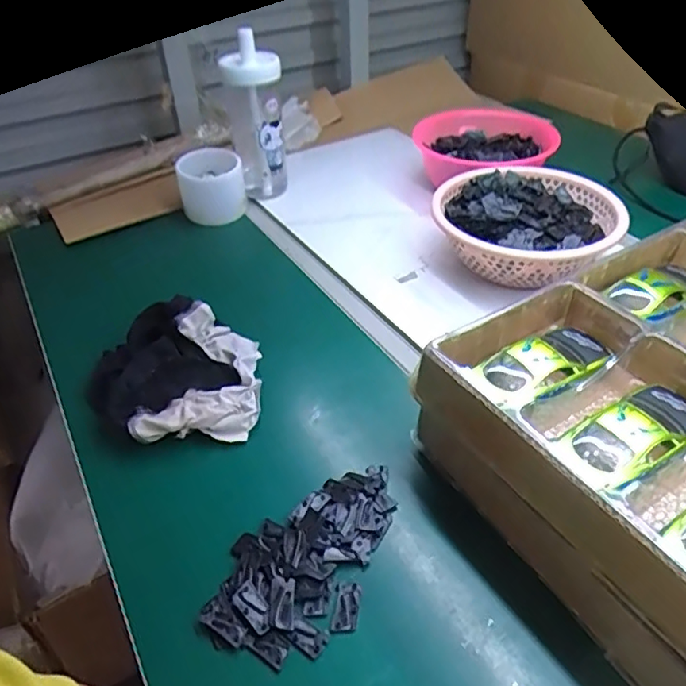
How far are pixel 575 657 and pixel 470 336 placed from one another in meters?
0.22

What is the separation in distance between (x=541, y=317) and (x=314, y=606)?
0.29 m

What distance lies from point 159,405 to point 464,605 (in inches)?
11.74

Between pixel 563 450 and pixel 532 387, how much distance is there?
0.06 m

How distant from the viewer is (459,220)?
0.64 metres

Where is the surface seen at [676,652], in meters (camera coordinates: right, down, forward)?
(0.179, 0.166, 0.310)

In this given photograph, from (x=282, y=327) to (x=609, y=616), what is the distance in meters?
0.41

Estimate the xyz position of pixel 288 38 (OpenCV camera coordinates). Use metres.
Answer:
(-0.089, -0.499, 0.944)

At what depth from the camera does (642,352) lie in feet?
1.40

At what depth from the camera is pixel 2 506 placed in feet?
3.10

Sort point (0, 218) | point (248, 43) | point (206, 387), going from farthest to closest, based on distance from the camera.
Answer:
point (0, 218) → point (248, 43) → point (206, 387)

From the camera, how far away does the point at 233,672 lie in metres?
0.37

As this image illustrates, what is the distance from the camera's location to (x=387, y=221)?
29.22 inches

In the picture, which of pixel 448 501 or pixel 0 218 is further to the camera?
pixel 0 218

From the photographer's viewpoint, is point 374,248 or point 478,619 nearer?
point 478,619

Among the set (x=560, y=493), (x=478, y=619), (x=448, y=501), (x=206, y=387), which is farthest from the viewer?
(x=206, y=387)

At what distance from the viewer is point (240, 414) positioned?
1.678 ft

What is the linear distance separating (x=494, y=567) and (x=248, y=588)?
0.17 m

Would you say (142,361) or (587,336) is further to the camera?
(142,361)

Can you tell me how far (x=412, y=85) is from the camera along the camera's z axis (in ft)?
3.33

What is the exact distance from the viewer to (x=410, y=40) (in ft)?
3.46

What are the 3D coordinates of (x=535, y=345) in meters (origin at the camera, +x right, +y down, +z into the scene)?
(0.144, 0.002, 0.430)

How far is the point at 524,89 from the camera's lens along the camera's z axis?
108.5 centimetres
